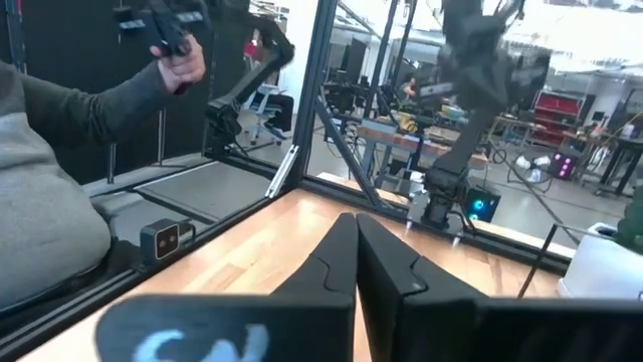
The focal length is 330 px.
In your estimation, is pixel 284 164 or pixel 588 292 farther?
pixel 284 164

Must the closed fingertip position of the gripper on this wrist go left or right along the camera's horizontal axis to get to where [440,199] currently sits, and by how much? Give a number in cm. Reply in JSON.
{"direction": "right", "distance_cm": 20.3}

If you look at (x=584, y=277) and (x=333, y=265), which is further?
(x=584, y=277)

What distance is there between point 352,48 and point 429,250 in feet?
8.323

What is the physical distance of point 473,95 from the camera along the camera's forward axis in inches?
18.08

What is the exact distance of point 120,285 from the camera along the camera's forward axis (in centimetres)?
35.4

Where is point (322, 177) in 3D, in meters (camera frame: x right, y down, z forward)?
(-0.002, 0.002, 0.742)

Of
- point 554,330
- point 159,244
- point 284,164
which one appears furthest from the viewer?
point 284,164

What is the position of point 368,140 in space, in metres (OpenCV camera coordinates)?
(0.186, -0.149, 1.332)

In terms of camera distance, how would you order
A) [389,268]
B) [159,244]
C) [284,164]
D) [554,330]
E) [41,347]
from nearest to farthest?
[554,330] → [389,268] → [41,347] → [159,244] → [284,164]

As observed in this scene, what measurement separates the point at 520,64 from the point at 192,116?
79.28 inches

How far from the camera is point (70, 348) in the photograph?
0.298 meters

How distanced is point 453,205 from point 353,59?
240.6cm

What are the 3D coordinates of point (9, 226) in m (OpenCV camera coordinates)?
(-0.346, 0.056, 0.354)

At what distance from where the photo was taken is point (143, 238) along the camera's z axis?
378mm

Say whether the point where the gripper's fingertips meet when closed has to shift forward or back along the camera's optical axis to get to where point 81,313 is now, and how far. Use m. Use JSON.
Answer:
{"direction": "forward", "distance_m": 0.215}

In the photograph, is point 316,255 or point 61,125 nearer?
point 316,255

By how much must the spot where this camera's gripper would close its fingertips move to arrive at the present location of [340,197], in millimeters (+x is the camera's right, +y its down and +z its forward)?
(23, 24, 538)

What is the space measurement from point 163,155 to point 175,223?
1.781 meters

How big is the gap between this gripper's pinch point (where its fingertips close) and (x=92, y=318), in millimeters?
355

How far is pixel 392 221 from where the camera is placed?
2.002 ft

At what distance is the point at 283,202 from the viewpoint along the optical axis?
611 mm

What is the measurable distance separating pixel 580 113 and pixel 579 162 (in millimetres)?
459

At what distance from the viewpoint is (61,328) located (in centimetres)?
31.1

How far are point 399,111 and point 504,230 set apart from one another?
0.987 metres

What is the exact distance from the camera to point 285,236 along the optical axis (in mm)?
505

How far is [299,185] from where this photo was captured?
26.74 inches
